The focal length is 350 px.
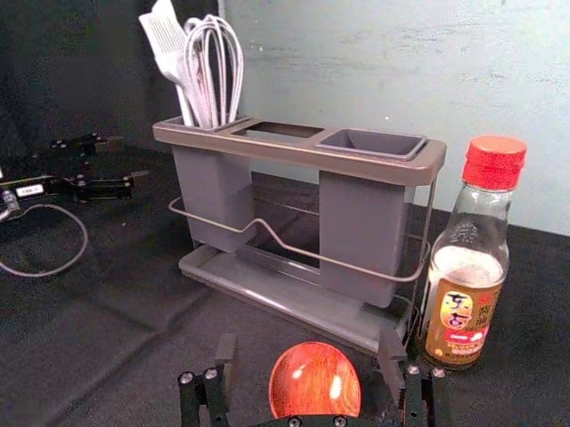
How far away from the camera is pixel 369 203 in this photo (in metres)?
0.230

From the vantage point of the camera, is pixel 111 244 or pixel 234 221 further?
pixel 111 244

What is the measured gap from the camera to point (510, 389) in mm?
247

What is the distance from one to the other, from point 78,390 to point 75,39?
0.709 m

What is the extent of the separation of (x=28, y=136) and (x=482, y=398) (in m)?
0.854

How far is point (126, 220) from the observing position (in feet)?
1.637

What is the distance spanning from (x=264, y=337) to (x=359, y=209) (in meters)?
0.143

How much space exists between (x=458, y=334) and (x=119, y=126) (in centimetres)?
82.8

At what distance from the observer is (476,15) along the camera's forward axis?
0.601 metres

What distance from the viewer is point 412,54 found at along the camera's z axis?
0.680 m

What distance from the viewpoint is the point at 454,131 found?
2.304 ft

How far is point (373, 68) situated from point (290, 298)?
0.586 metres

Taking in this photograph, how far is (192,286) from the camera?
14.28 inches

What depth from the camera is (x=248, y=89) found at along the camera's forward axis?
0.923 meters

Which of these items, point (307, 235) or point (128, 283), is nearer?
point (128, 283)

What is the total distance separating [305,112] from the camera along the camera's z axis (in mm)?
863

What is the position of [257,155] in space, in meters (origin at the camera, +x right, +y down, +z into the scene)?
(-0.019, -0.043, 0.253)

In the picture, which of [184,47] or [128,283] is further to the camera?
[128,283]

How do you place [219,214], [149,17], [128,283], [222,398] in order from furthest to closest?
[128,283] > [219,214] > [149,17] > [222,398]

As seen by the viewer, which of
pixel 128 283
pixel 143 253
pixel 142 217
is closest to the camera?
pixel 128 283

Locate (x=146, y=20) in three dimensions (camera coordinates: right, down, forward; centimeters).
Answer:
(-10.5, -14.9, 26.5)

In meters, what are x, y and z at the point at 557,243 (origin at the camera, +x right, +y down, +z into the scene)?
(0.309, 0.033, 0.394)

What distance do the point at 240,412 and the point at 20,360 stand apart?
0.197 m
